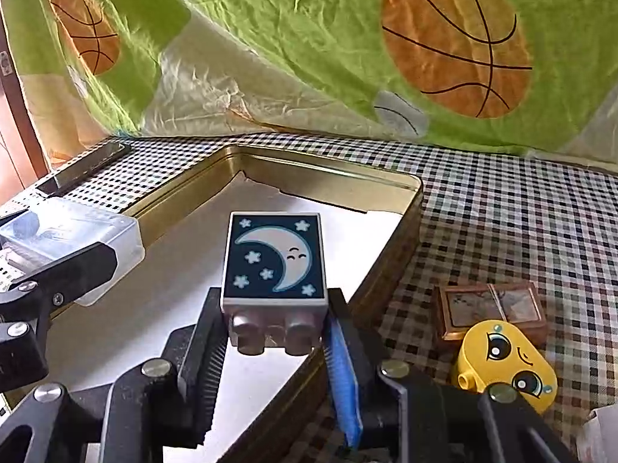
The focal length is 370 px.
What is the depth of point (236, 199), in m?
0.35
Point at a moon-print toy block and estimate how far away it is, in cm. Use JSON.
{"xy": [272, 284], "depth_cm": 10.5}
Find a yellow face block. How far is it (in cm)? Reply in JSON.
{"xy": [498, 351], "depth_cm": 14.5}
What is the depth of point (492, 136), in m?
0.34
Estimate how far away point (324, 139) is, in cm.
45.0
